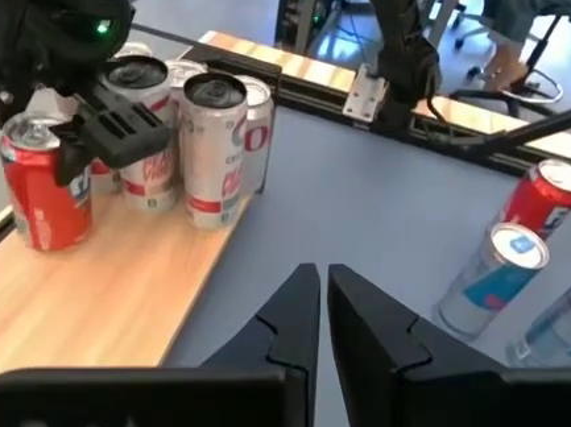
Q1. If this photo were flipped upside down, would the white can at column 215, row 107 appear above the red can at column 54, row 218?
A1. No

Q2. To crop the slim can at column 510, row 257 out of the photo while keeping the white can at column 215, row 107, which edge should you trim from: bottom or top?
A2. Bottom

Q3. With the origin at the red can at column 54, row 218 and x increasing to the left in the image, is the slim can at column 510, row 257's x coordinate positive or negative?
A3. Negative

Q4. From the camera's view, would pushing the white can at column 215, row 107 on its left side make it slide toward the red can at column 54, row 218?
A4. No

